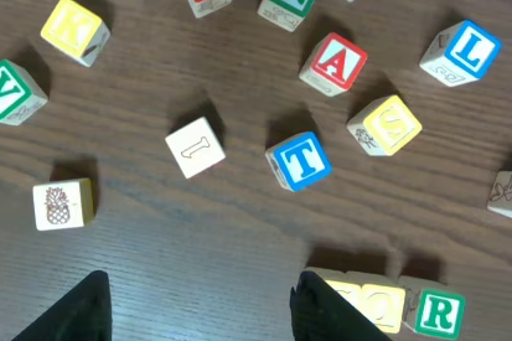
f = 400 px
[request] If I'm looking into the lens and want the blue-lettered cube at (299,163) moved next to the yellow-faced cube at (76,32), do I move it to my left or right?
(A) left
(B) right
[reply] B
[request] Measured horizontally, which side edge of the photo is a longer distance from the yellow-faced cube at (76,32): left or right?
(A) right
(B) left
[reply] A
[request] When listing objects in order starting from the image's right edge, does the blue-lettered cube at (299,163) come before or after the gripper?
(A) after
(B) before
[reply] B
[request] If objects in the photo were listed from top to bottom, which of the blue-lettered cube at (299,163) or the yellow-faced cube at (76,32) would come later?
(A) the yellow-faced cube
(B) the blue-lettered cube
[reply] B
